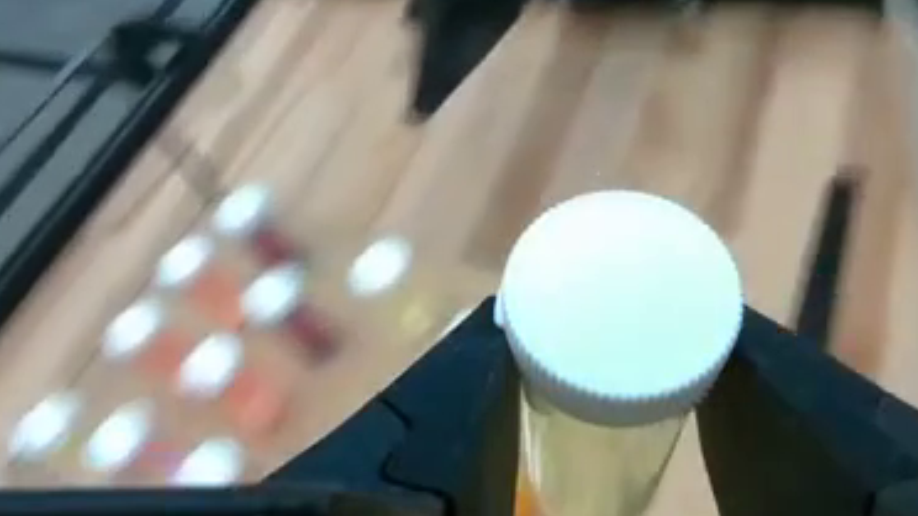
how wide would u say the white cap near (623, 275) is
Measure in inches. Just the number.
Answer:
1.0
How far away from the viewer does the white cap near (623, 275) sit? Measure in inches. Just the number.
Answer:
3.4
